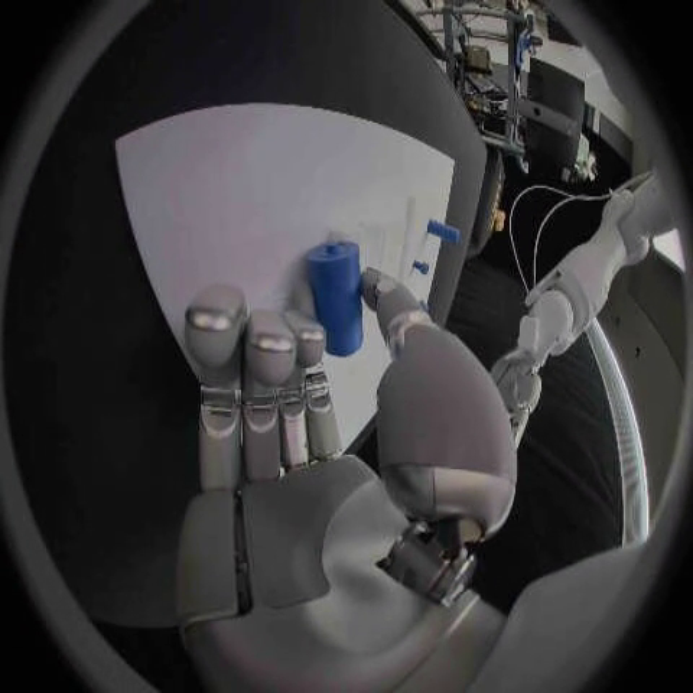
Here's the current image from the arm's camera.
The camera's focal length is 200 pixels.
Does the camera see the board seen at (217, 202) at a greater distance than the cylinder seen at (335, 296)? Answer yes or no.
No.
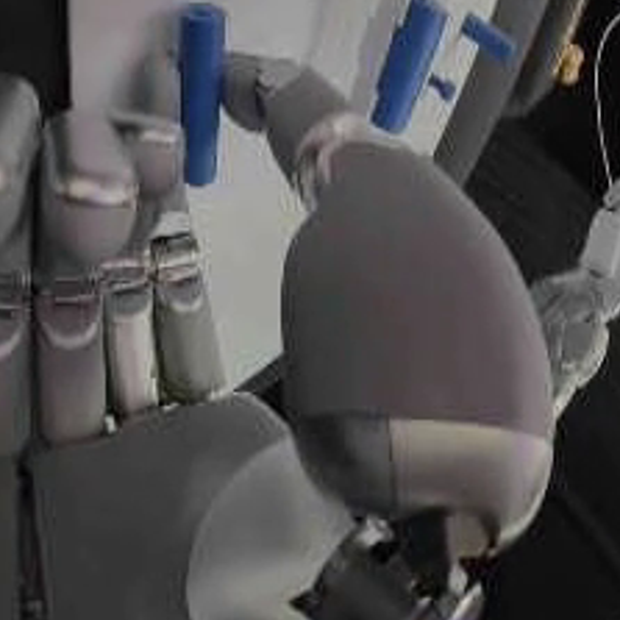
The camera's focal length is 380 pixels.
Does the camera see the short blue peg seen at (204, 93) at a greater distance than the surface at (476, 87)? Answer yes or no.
No.
